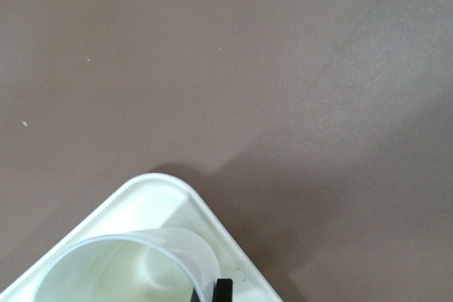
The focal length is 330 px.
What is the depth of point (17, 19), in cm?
22.4
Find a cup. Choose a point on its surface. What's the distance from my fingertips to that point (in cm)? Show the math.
Where the fingertips would meet: pixel (213, 296), depth ≈ 16.4 cm
Cup: pixel (130, 277), depth ≈ 19.9 cm
Ahead = object depth - fingertip depth = 19.9 - 16.4 = 3.5 cm
Right of the fingertips ≈ -5.3 cm
Down from the fingertips ≈ 0.2 cm
Distance = √(ahead² + right² + down²) = √(3.5² + (-5.3)² + 0.2²) = 6.4 cm
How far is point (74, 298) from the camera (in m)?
0.16
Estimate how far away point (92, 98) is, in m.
0.22
